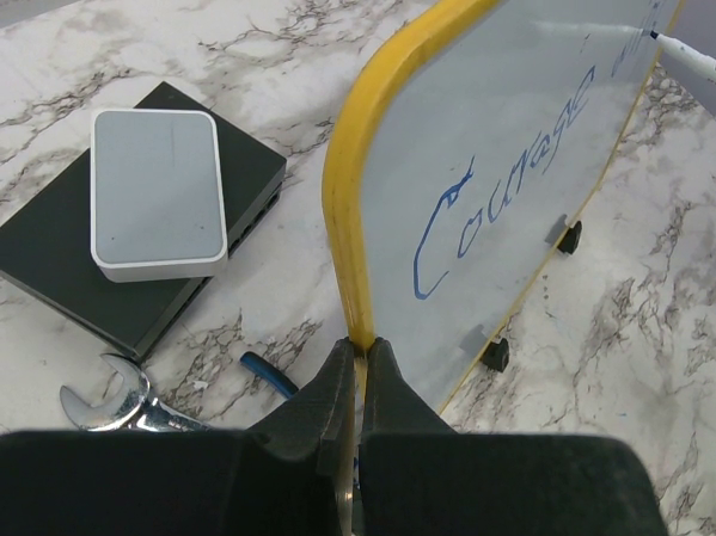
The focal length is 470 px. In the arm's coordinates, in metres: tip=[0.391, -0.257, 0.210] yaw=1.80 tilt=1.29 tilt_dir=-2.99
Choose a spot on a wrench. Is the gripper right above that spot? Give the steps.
Wrench: at (136, 408)
Where the gripper would land: (365, 351)
Gap right in the picture ≈ -0.101 m
Gap up in the picture ≈ 0.005 m, after correcting for the viewing angle (in raw pixels, the point is below the landing spot)
Picture right, in the arm's axes = (cos(yaw), sin(yaw)) = (cos(1.80), sin(1.80)) = (-0.227, 0.974)
Picture up, in the arm's axes = (-sin(yaw), cos(yaw)) = (-0.974, -0.227)
Move = gap right × picture right + gap up × picture up = -0.101 × (-0.227, 0.974) + 0.005 × (-0.974, -0.227) = (0.018, -0.100) m
Target = tip + move = (0.391, -0.257) + (0.018, -0.100) = (0.409, -0.357) m
Distance to move = √(0.018² + (-0.100)²) = 0.102 m
Lined up (within 0.02 m)? 0.102 ≥ 0.02, so no
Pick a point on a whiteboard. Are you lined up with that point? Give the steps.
Whiteboard: at (493, 146)
Where the gripper would land: (365, 351)
Gap right in the picture ≈ 0.031 m
Gap up in the picture ≈ 0.059 m
Picture right, in the arm's axes = (cos(yaw), sin(yaw)) = (cos(1.80), sin(1.80)) = (-0.227, 0.974)
Picture up, in the arm's axes = (-sin(yaw), cos(yaw)) = (-0.974, -0.227)
Move = gap right × picture right + gap up × picture up = 0.031 × (-0.227, 0.974) + 0.059 × (-0.974, -0.227) = (-0.065, 0.017) m
Target = tip + move = (0.391, -0.257) + (-0.065, 0.017) = (0.326, -0.240) m
Distance to move = √((-0.065)² + 0.017²) = 0.067 m
Lined up (within 0.02 m)? 0.067 ≥ 0.02, so no
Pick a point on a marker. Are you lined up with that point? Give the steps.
Marker: at (699, 62)
Where the gripper would land: (365, 351)
Gap right in the picture ≈ 0.194 m
Gap up in the picture ≈ 0.187 m
Picture right, in the arm's axes = (cos(yaw), sin(yaw)) = (cos(1.80), sin(1.80)) = (-0.227, 0.974)
Picture up, in the arm's axes = (-sin(yaw), cos(yaw)) = (-0.974, -0.227)
Move = gap right × picture right + gap up × picture up = 0.194 × (-0.227, 0.974) + 0.187 × (-0.974, -0.227) = (-0.226, 0.147) m
Target = tip + move = (0.391, -0.257) + (-0.226, 0.147) = (0.165, -0.110) m
Distance to move = √((-0.226)² + 0.147²) = 0.270 m
Lined up (within 0.02 m)? 0.270 ≥ 0.02, so no
